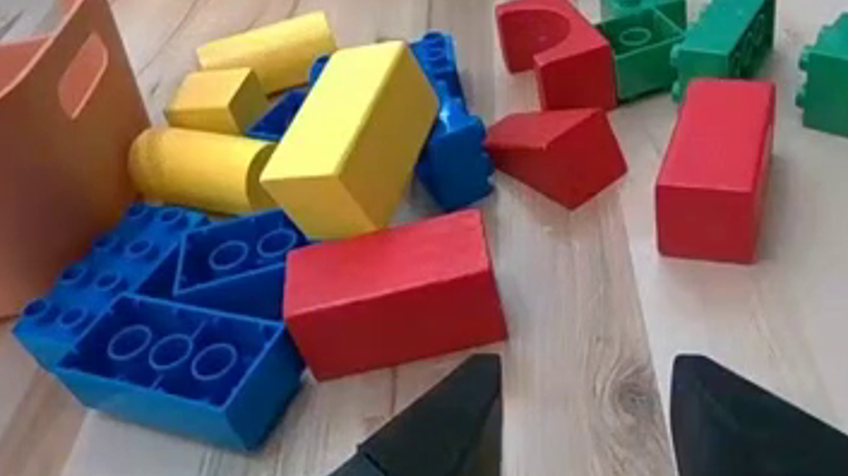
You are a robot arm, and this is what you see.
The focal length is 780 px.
(1) From the camera, how far is the small green block at x=841, y=61?
(A) 146 millimeters (B) 80 millimeters (C) 267 millimeters
Solution: (C) 267 millimeters
(2) For the fingers to point straight at the small green block at x=841, y=61, how much horizontal and vertical travel is needed?
(A) 100 millimeters left / 28 millimeters down (B) 100 millimeters right / 28 millimeters down (C) 100 millimeters right / 28 millimeters up (D) 100 millimeters left / 28 millimeters up
Solution: (C) 100 millimeters right / 28 millimeters up
(3) Before approaching the yellow block at x=347, y=155, how far must I move horizontally and vertically to be lined up?
(A) 61 millimeters left / 6 millimeters up (B) 61 millimeters right / 6 millimeters up
Solution: (A) 61 millimeters left / 6 millimeters up
(4) Which direction and how far sideways to align the fingertips with the red block at x=387, y=289?
(A) 48 millimeters left (B) 48 millimeters right
Solution: (A) 48 millimeters left
